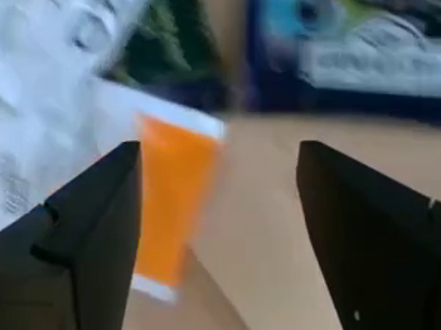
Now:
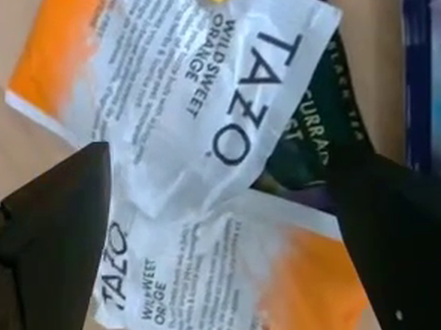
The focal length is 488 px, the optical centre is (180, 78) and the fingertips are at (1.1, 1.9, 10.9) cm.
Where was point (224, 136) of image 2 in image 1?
[85, 27]
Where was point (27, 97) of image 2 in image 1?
out of view
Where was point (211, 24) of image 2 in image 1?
out of view
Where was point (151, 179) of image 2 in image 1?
[13, 69]
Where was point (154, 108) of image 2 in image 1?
out of view
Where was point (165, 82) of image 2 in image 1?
out of view
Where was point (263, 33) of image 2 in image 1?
out of view
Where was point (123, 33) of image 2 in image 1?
out of view
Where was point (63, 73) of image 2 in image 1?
out of view
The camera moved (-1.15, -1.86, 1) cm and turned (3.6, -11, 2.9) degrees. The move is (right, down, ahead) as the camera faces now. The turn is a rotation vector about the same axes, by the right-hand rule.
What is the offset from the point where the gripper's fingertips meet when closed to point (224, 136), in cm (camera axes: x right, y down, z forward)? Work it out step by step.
Same point in image 1: (85, 27)
Lens distortion: small
With the camera's turn undone = (85, 27) rotated by (-3.6, 11, -2.9) degrees = (178, 61)
Disparity in y = 61 - 136 = -75 px
Pixels from centre = 61 - 78 = -17 px
Depth = (focal length * move down - pixels from centre * move ahead) / disparity = (488 * (-1.86) - (-17) * 1) / (-75) = (-907.68 - (-17)) / (-75) = -890.68 / (-75) = 11.9 cm
Right of the camera = (x - centre x) * depth / focal length = (224 - 180) * 11.9 / 488 = 1.1 cm
Down from the camera = (y - centre y) * depth / focal length = (136 - 78) * 11.9 / 488 = 1.4 cm
Offset = (right, down, depth) - fingertips = (1.1, 1.4, 11.9) - (1.1, 1.9, 10.9) = (0.0, -0.5, 1.0) cm
Is that point where the fingertips would close? maybe
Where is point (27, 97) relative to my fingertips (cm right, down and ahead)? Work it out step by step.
Same point in image 1: out of view, so can't triangulate
Depth ~ 14.6 cm
Right of the camera = (x - centre x) * depth / focal length = (27 - 180) * 14.6 / 488 = -4.6 cm
Down from the camera = (y - centre y) * depth / focal length = (97 - 78) * 14.6 / 488 = 0.6 cm
Offset = (right, down, depth) - fingertips = (-4.6, 0.6, 14.6) - (1.1, 1.9, 10.9) = (-5.7, -1.3, 3.7) cm
Is that point where the fingertips would close? no
